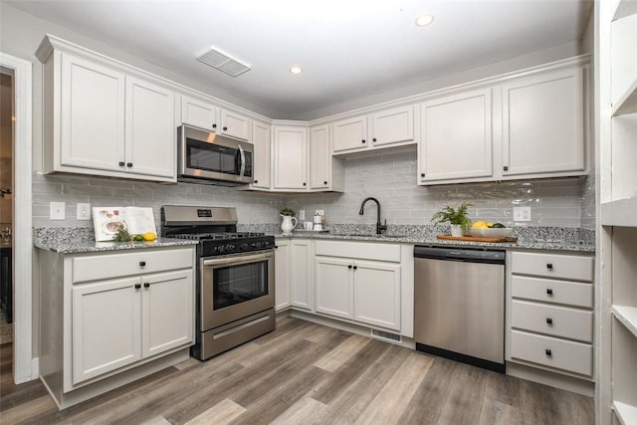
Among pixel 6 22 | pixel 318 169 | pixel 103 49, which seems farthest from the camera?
pixel 318 169

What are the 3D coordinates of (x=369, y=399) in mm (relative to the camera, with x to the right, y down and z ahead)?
(306, 1118, 1859)

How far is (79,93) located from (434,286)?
9.37 ft

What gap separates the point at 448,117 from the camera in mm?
2699

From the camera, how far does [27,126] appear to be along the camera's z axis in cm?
207

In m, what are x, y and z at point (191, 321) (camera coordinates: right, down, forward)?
(-0.96, 0.83, 2.36)

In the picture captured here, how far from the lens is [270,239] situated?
117 inches

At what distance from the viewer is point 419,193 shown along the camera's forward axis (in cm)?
313

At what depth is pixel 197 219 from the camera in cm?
300

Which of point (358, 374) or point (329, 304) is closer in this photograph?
point (358, 374)

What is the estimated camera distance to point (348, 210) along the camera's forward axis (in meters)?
3.65

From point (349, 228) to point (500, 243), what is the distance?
1.70m

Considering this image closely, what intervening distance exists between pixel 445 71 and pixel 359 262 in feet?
6.42

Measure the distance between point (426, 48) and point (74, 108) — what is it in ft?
8.58

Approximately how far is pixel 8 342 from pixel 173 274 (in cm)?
172

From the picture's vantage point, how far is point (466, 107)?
8.59ft

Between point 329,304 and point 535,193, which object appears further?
point 329,304

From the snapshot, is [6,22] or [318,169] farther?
[318,169]

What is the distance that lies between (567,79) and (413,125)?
3.70 feet

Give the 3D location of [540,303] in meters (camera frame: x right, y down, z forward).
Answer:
(1.46, 0.59, 2.04)

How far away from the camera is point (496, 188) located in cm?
274

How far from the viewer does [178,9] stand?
2061mm

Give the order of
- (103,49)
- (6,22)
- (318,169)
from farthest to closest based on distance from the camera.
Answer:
(318,169) > (103,49) > (6,22)
